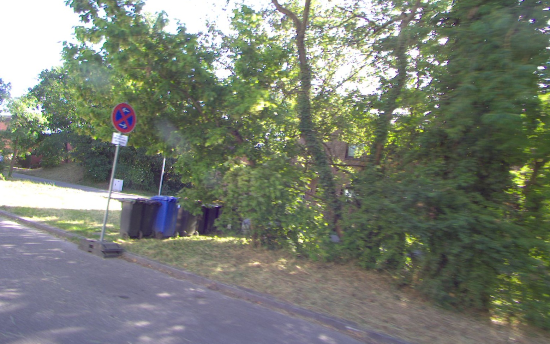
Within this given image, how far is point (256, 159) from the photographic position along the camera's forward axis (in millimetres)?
8042

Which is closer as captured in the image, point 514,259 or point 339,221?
point 514,259

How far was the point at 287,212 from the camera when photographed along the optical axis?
25.3 ft

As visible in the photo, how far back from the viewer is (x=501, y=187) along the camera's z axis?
19.8ft

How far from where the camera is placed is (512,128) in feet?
13.9

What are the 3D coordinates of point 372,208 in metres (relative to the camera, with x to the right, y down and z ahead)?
(1.68, 0.61, 6.12)

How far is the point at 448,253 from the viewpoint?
5384mm

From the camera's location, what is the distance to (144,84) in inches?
284

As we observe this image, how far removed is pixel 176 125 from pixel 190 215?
2.32m

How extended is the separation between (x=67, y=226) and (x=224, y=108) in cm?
483

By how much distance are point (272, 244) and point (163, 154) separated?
11.1 ft

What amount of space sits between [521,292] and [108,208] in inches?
521

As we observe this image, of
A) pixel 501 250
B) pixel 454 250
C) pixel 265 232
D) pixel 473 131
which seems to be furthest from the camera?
pixel 265 232

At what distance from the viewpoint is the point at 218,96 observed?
24.6 ft

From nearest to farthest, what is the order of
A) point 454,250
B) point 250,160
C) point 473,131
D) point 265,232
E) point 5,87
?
point 454,250 → point 473,131 → point 265,232 → point 250,160 → point 5,87

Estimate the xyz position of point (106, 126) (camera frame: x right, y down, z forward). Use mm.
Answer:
(-4198, -1075, 8424)

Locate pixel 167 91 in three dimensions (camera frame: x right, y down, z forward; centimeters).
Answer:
(-212, -151, 673)

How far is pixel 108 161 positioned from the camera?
29.6 m

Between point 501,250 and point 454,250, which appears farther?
point 454,250

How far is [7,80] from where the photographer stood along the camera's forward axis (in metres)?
28.5

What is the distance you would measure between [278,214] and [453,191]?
135 inches

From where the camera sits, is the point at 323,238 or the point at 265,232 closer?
the point at 323,238

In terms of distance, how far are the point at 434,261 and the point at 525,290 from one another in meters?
1.23
